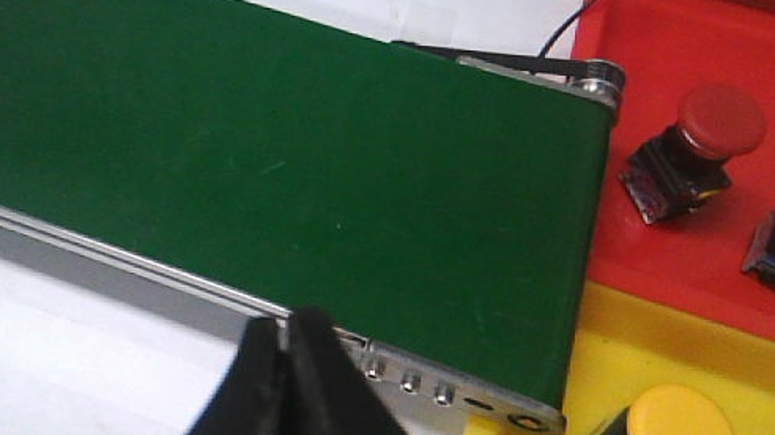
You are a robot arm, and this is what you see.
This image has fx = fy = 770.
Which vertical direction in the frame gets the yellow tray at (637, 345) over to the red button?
Up
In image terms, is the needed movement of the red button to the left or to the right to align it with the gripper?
Left
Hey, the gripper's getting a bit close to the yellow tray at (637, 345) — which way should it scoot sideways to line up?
Right
